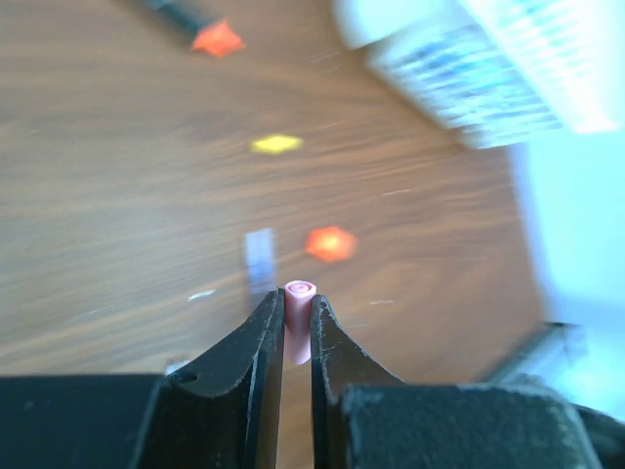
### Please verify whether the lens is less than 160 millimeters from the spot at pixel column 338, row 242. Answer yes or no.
No

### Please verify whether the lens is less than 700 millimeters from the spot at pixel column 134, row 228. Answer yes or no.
Yes

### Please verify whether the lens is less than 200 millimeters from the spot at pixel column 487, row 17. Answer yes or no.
No

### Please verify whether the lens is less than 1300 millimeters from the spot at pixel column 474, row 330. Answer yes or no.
Yes

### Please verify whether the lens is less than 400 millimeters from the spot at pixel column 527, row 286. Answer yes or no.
No

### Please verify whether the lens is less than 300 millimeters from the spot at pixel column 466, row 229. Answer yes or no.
No

